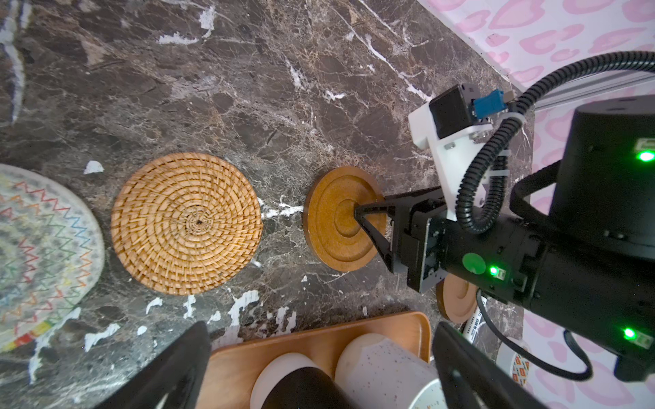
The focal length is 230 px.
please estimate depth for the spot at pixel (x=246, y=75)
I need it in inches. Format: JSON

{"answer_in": 8.2}

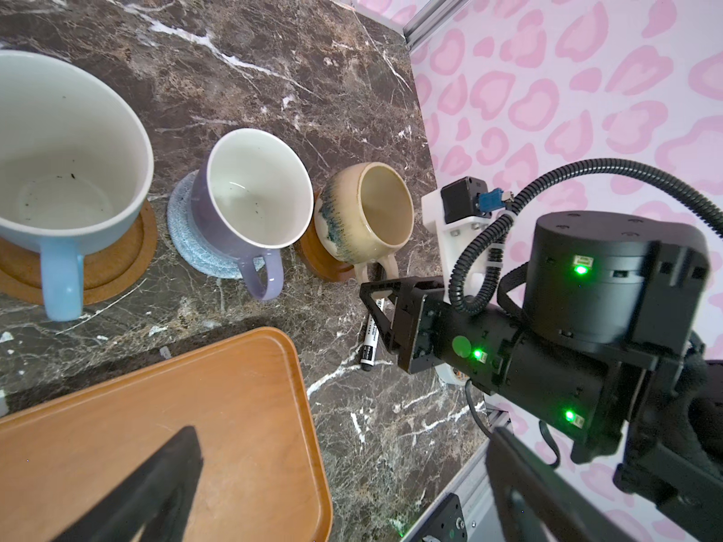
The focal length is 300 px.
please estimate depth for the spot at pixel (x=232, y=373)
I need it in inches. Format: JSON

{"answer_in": 10.8}

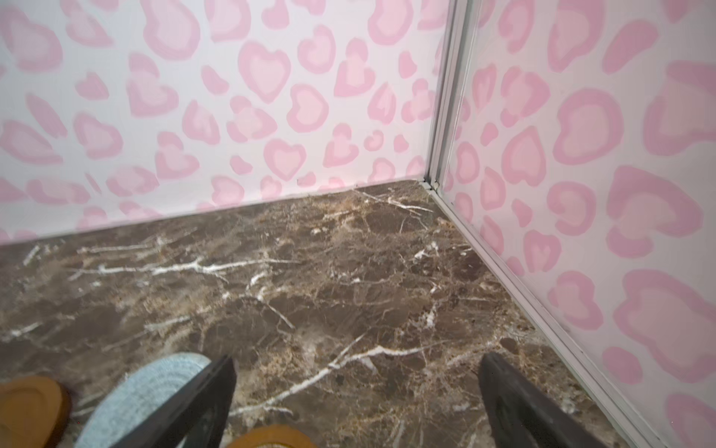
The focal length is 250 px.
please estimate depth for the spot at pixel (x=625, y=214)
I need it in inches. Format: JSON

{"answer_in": 9.5}

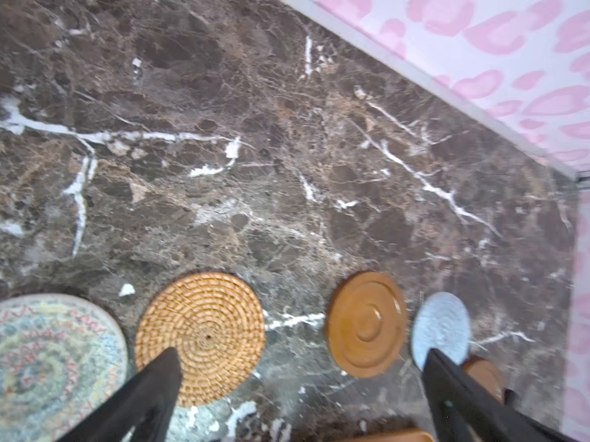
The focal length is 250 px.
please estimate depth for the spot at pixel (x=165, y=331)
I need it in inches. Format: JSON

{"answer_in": 8.1}

